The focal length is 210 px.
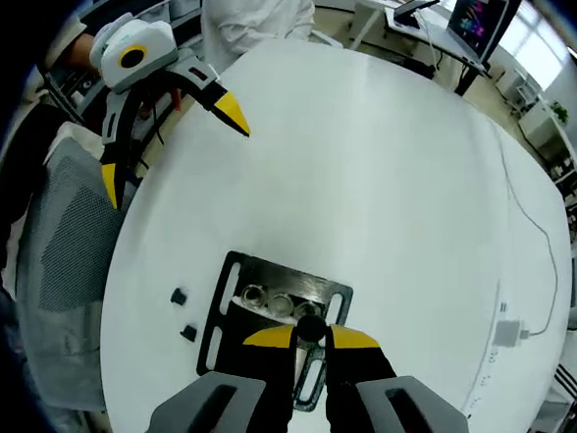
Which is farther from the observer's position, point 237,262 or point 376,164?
point 376,164

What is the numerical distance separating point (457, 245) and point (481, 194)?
12.3cm

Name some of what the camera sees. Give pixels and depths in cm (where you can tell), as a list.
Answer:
- dark vise [222, 310]
- dark rubber stopper [313, 328]: 11.0 cm
- white charger [507, 332]

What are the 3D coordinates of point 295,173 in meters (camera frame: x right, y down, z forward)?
(0.008, -0.052, 0.245)

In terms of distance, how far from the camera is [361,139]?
0.262 meters

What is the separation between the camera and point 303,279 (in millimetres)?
164

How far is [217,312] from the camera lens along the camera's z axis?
19.1 cm

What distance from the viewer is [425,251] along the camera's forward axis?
0.208 metres

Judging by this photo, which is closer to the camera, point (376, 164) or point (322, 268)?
point (322, 268)

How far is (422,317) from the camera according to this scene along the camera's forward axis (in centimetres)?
18.3

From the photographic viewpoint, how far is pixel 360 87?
0.306 metres

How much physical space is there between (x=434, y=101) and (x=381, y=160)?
9.79 inches

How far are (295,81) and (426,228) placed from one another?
0.314 metres

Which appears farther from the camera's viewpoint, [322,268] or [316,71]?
[316,71]

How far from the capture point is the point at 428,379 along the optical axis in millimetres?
153

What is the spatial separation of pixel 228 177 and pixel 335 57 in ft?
1.173

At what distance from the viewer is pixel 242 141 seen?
0.867ft

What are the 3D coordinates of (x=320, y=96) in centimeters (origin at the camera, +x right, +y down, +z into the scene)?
(4.7, -19.4, 29.4)
